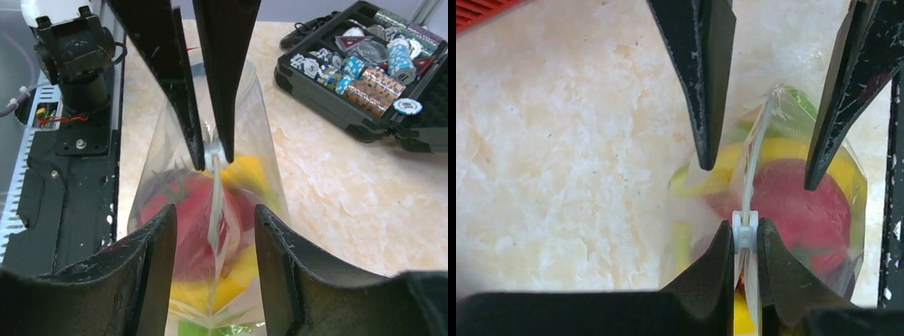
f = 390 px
Which is nearest the camera out of point (877, 204) and point (600, 198)?
A: point (877, 204)
B: point (600, 198)
Answer: A
How far is point (683, 71) located from point (769, 304)?
A: 5.6 centimetres
B: 8.0 centimetres
Answer: B
How far does the camera sit from point (769, 304)?
A: 7.1 centimetres
B: 10.6 centimetres
Answer: A
Report the point-to-point distance between point (838, 248) and point (837, 260). Answer in centimetres.
Answer: 0.8 centimetres.
